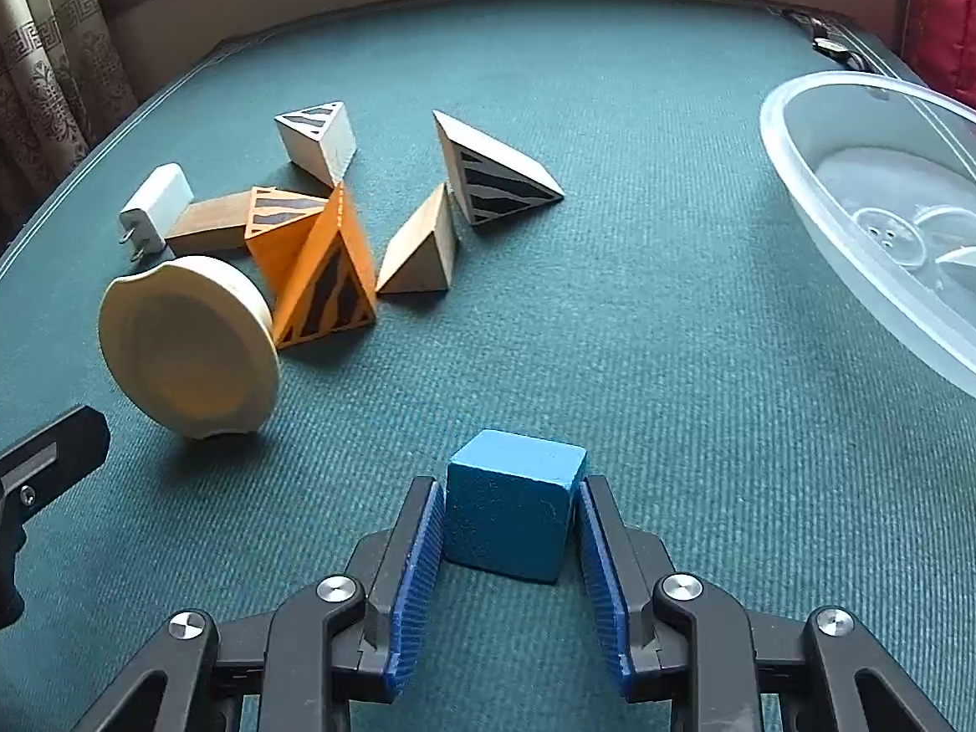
(1) With an aperture of 5 cm, is the gripper wide enough for the blue block located at (508, 487)? (yes/no)
Solution: Yes.
(2) The blue block located at (508, 487) stays put while the white block located at (318, 136) is moved to it. Is that move closer to the camera or farther from the camera?
Solution: Closer.
(3) which direction does the white block located at (318, 136) need to be dragged to reach the blue block located at (508, 487), right or left?
Solution: Right.
(4) Given the location of the plain wooden block located at (420, 253), what camera-frame translation (left/right, up/down, forward/back) would bring the white block located at (318, 136) to it? Answer in centimeters. Roughly is fine.
Solution: Right: 6 cm, down: 7 cm and back: 4 cm.
(5) On the screen, to get to the blue block located at (508, 487), which vertical direction does the plain wooden block located at (420, 253) need to take?
Solution: Down.
